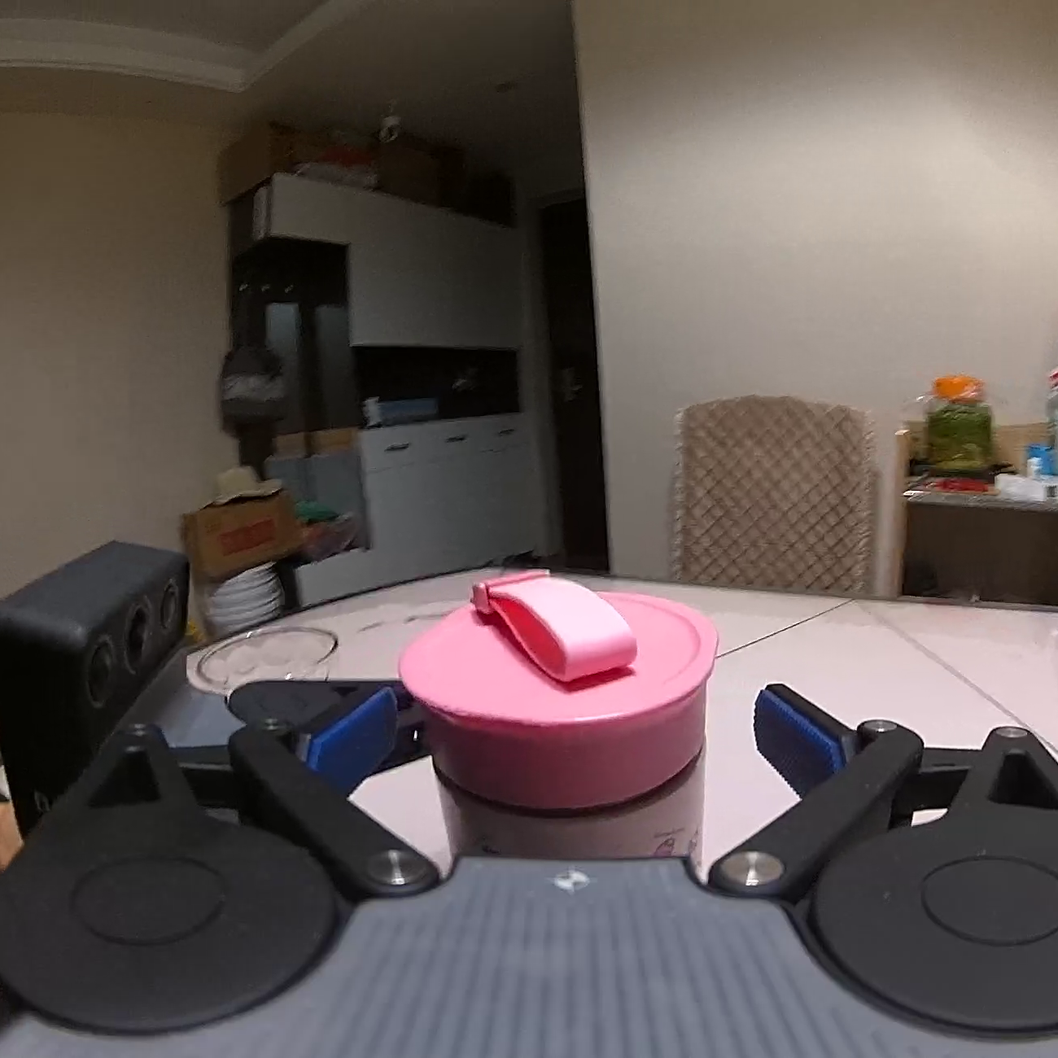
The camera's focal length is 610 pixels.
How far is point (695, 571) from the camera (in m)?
1.275
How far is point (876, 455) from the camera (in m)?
1.177
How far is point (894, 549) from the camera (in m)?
0.886
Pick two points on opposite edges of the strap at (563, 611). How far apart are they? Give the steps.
Physical span ≈ 2.4 cm
Edges: (526, 653), (585, 588)
Span in the image = √((585 − 526)² + (653 − 588)²) = 88 px
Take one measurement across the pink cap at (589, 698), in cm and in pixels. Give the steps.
Physical span ≈ 8.1 cm
Edges: (399, 668), (704, 716)
Span in the image = √((704 − 399)² + (716 − 668)²) = 309 px
